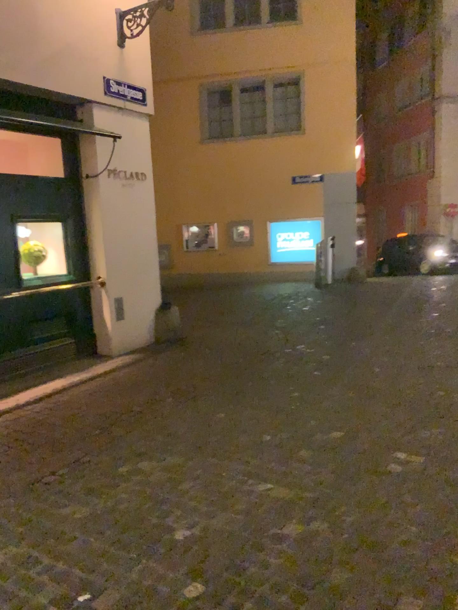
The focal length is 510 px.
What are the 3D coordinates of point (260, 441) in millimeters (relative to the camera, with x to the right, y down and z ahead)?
(228, 1016, 3631)

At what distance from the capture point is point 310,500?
2793mm

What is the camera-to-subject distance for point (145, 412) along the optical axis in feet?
14.3

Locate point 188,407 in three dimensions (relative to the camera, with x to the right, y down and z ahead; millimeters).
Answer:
(-344, 949, 4430)

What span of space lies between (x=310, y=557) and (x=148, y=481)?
1.19 metres

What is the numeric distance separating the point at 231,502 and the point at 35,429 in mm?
2063

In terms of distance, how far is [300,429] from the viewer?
12.4ft

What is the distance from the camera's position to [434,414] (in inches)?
152

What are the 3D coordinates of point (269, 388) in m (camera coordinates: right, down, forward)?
(0.39, 0.85, 4.78)

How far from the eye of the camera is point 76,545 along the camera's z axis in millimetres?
2543

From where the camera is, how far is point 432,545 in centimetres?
237

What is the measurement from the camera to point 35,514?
2.87m

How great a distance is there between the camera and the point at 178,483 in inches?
121

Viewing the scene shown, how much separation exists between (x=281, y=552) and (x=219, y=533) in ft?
1.11

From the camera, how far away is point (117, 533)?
8.56ft
